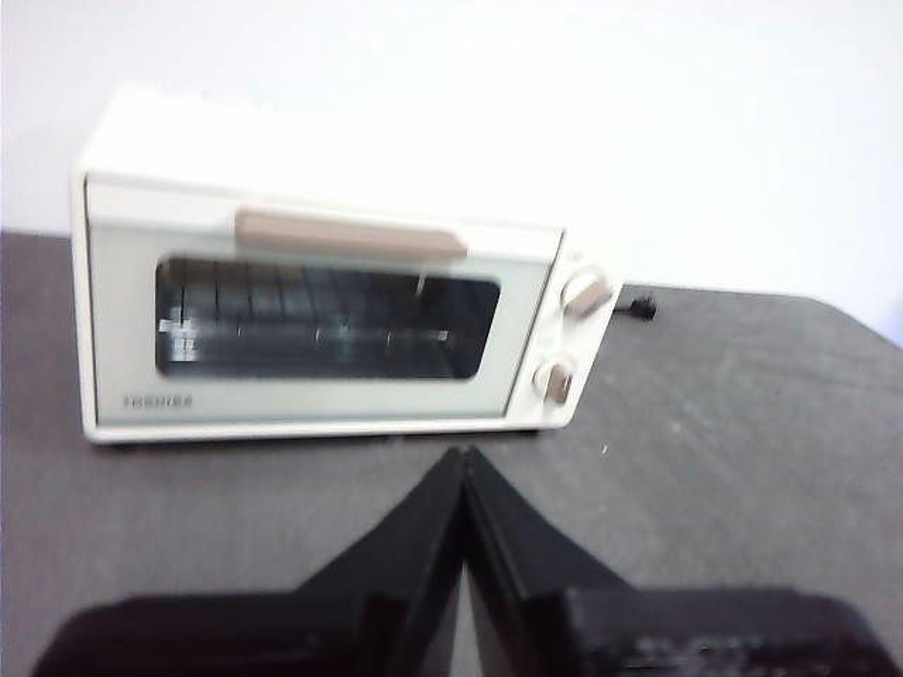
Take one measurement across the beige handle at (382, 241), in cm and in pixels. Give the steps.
Actual span ≈ 13.3 cm
Endpoints: (236, 226), (466, 251)
Span in pixels = √((466 - 236)² + (251 - 226)²) = 231 px
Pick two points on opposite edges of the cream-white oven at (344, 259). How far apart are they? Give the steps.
Actual span ≈ 34.4 cm
Endpoints: (74, 268), (619, 251)
Span in pixels = √((619 - 74)² + (268 - 251)²) = 545 px
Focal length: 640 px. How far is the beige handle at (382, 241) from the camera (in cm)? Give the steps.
Distance from the camera = focal length · actual span / span in pixels = 640 · 13.3 / 231 = 36.8 cm
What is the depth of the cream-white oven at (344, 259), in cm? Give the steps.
Distance from the camera = focal length · actual span / span in pixels = 640 · 34.4 / 545 = 40.4 cm
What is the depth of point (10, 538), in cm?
37.6
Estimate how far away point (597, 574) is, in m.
0.08
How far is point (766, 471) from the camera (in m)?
0.60
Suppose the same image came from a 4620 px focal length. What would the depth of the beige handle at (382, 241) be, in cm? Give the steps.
Distance from the camera = focal length · actual span / span in pixels = 4620 · 13.3 / 231 = 266.0 cm
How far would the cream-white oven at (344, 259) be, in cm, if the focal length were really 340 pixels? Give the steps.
Distance from the camera = focal length · actual span / span in pixels = 340 · 34.4 / 545 = 21.5 cm
